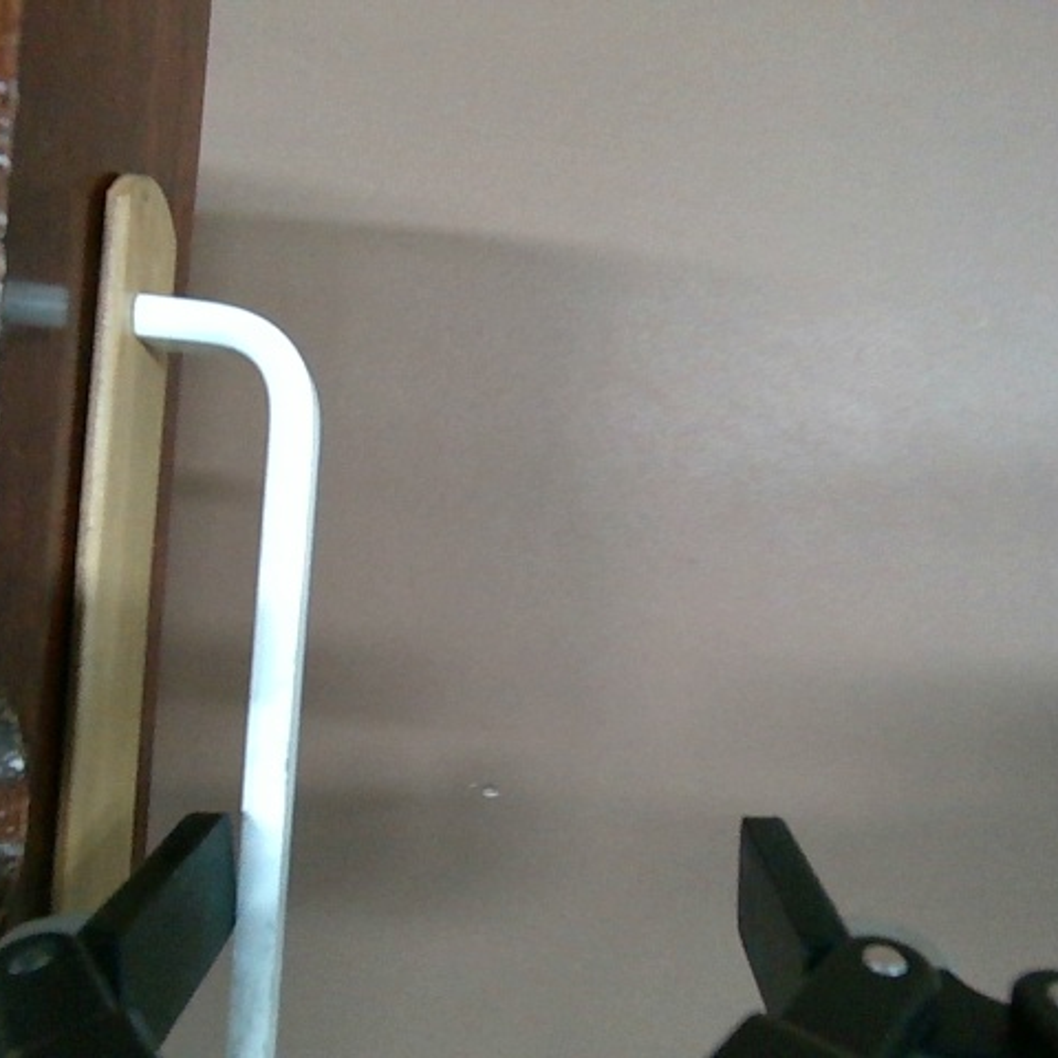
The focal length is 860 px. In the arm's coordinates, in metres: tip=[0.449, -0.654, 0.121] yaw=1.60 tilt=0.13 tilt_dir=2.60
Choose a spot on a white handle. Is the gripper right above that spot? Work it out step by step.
White handle: at (186, 325)
Going straight down, the gripper lands at: (488, 728)
Error right in the image ≈ -0.049 m
Error up in the image ≈ 0.099 m
Image right, in the arm's axes = (cos(yaw), sin(yaw)) = (cos(1.60), sin(1.60)) = (-0.029, 1.000)
Image up, in the arm's axes = (-sin(yaw), cos(yaw)) = (-1.000, -0.029)
Move = error right · image right + error up · image up = -0.049 · (-0.029, 1.000) + 0.099 · (-1.000, -0.029) = (-0.098, -0.052) m
Goal = tip + move = (0.449, -0.654) + (-0.098, -0.052) = (0.351, -0.706) m
Distance to move = √((-0.098)² + (-0.052)²) = 0.111 m
Lined up (within 0.02 m)? 0.111 ≥ 0.02, so no
